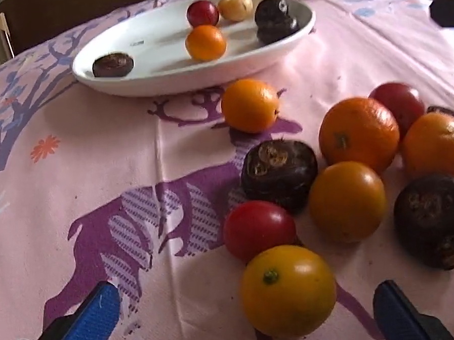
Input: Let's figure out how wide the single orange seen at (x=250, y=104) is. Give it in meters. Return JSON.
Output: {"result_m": 0.036}
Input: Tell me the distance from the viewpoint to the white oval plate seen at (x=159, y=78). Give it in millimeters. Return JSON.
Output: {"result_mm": 203}
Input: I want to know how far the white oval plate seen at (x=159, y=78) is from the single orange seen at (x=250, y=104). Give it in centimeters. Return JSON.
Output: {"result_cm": 7.2}
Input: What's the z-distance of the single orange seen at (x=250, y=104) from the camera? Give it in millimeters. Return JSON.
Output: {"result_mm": 183}
